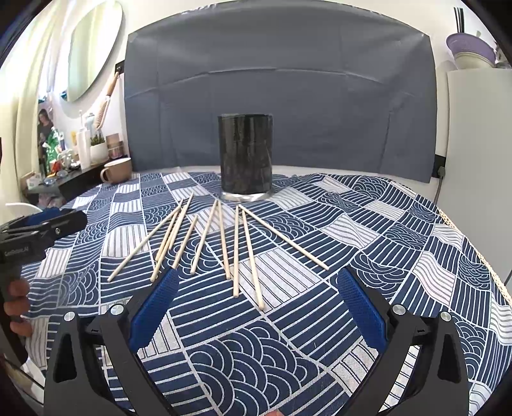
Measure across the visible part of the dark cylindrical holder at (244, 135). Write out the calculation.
Actual span ≈ 9.7 cm
Edges: (220, 157), (271, 157)
Span in pixels = 271 - 220 = 51 px
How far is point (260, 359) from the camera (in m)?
0.12
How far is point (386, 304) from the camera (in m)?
0.07
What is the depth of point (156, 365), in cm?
10.1
